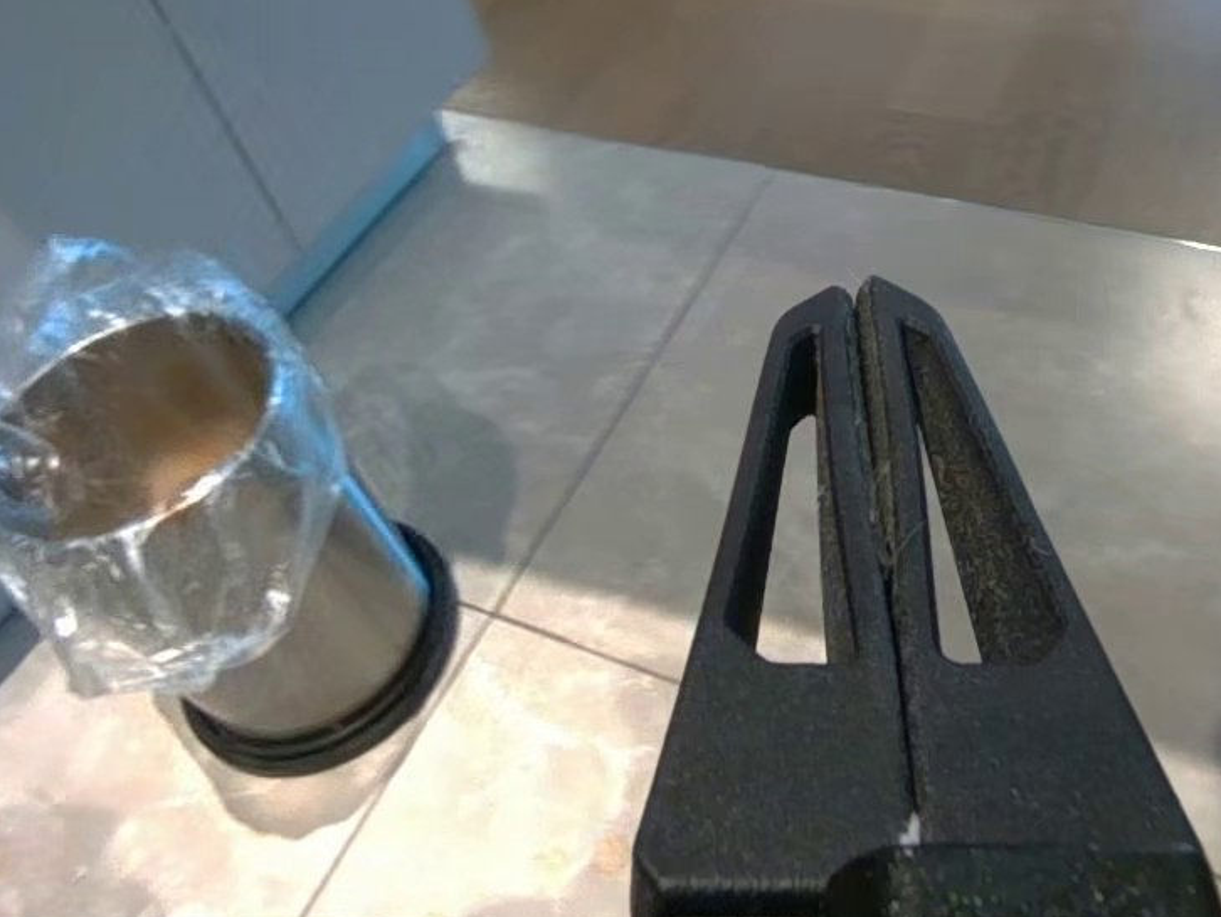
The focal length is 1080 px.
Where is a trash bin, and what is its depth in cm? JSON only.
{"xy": [216, 576], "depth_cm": 62.9}
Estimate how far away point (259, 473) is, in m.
0.64
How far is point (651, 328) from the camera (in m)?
1.05
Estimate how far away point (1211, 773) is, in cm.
72.1
